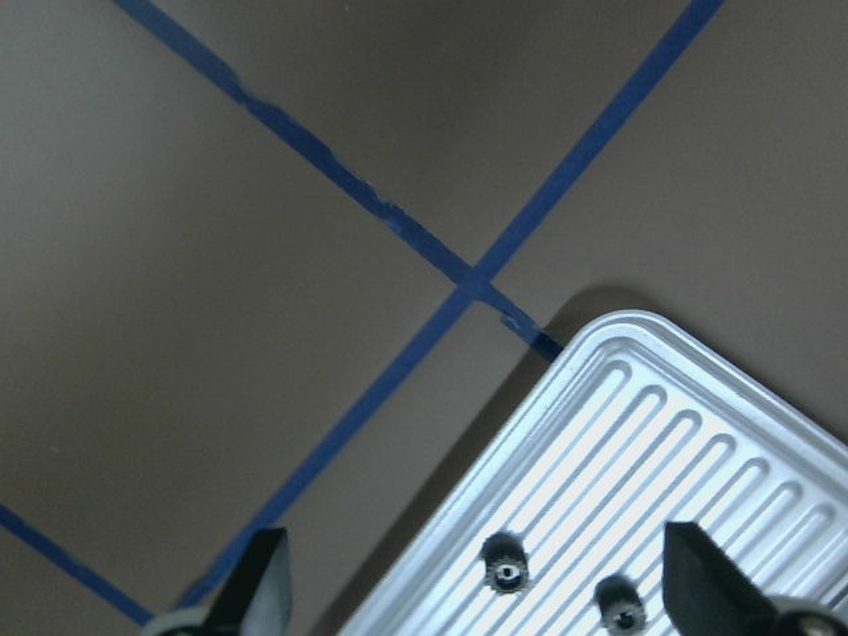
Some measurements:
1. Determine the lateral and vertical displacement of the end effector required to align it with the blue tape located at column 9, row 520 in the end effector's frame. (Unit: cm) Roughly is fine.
left 23; down 6
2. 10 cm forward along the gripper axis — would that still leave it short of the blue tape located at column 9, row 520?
yes
